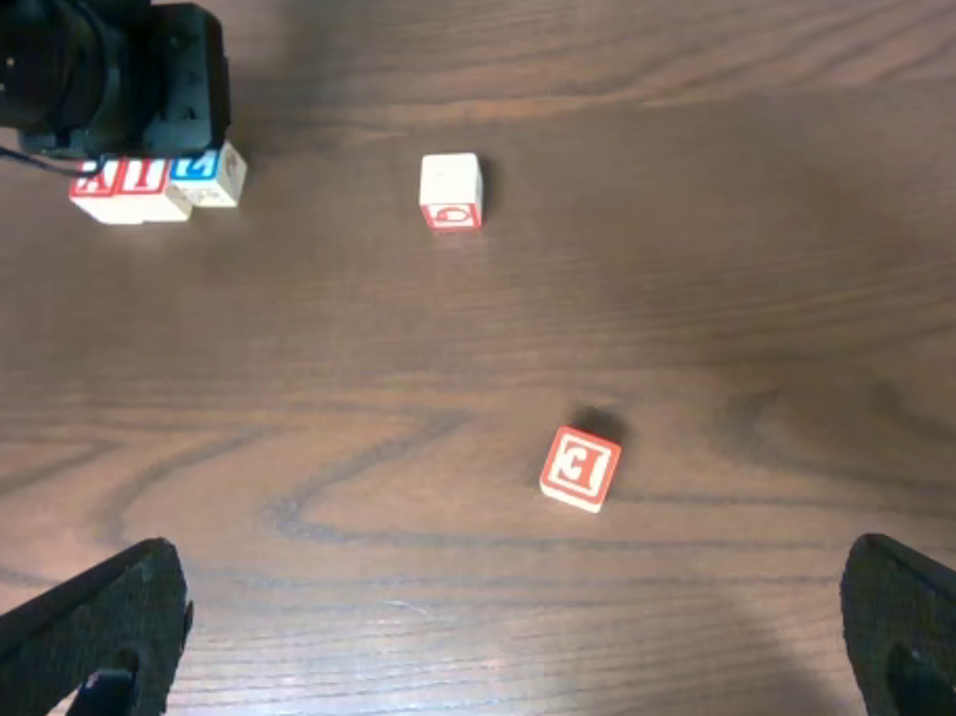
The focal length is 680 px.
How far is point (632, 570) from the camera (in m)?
0.324
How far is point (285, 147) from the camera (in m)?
0.423
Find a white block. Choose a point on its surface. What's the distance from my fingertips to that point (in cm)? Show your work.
Where the fingertips would meet: at (502, 592), depth ≈ 9.5 cm
White block: at (210, 174), depth ≈ 38.3 cm
Ahead = object depth − fingertip depth = 38.3 − 9.5 = 28.8 cm
Right of the fingertips ≈ -16.6 cm
Down from the fingertips ≈ -13.0 cm
Straight-line distance = √(ahead² + right² + down²) = √(28.8² + (-16.6)² + (-13.0)²) = 35.7 cm
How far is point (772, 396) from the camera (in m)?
0.344
